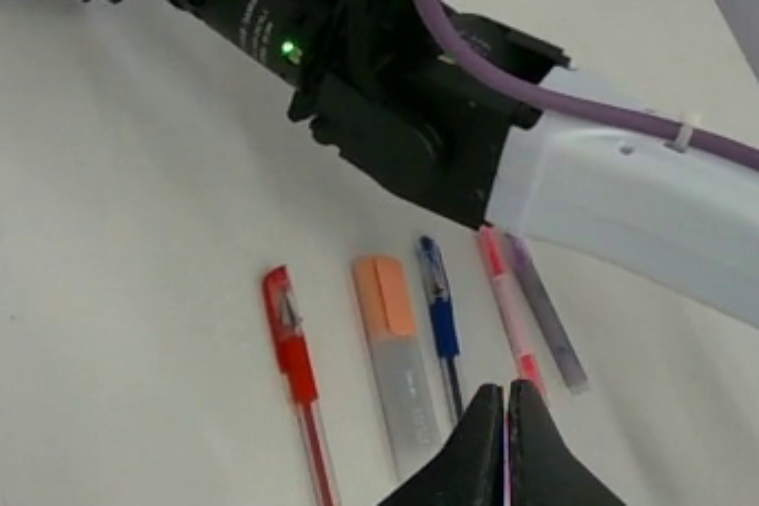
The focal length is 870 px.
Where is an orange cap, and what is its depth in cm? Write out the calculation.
Location: (380, 287)
Endpoints: (375, 256), (393, 339)
Size in the image = sqrt((393 - 375)^2 + (339 - 256)^2) = 85 px
Physical size: about 4.2 cm
Distance = focal length * physical size / size in the image = 870 * 4.2 / 85 = 43.0 cm
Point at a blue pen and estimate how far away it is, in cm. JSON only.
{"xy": [436, 276], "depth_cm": 45.9}
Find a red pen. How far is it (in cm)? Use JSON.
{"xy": [287, 331], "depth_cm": 39.0}
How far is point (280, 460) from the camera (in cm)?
36.7
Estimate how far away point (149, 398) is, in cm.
34.5
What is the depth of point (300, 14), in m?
0.337
